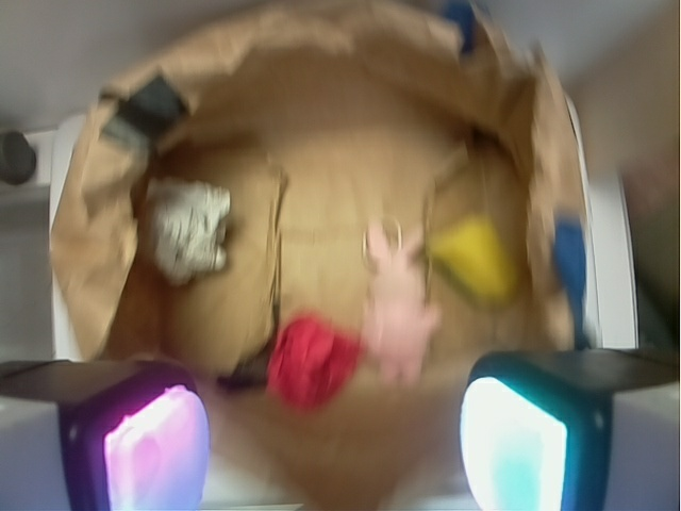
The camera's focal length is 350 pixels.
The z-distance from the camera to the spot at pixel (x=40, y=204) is 28.0 centimetres.
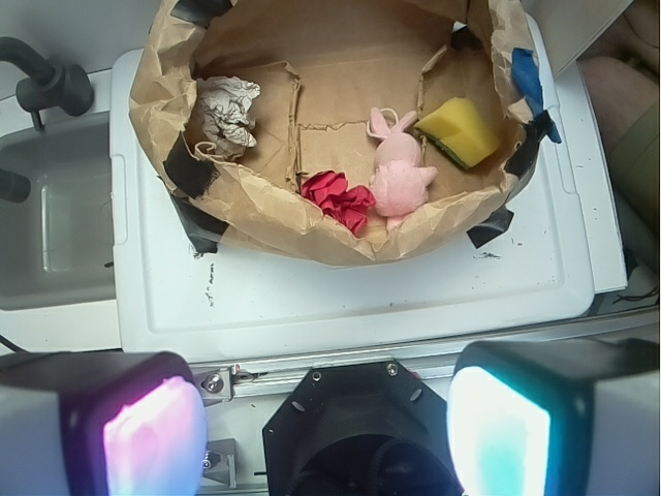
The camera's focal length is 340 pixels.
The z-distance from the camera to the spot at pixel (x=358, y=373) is 26.9 centimetres.
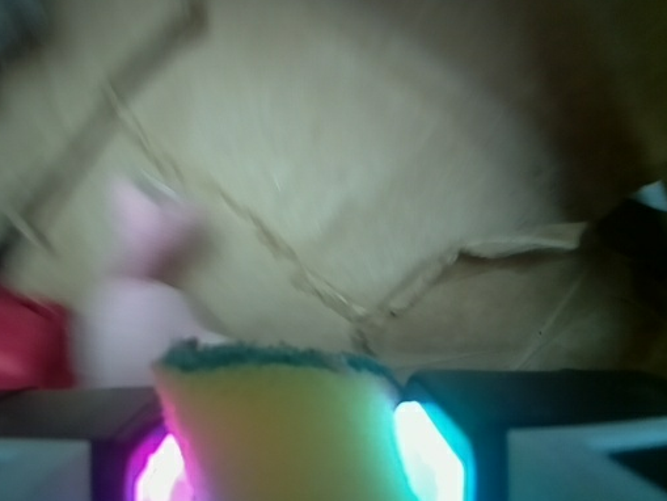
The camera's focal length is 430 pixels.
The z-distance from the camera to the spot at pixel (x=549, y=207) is 14.6 centimetres.
